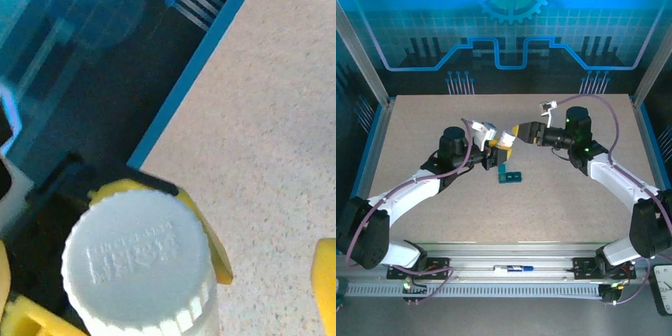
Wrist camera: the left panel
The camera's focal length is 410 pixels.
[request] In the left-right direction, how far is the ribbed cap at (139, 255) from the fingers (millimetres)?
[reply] Left 5 mm.
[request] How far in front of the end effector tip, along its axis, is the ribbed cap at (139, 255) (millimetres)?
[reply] 13 mm.
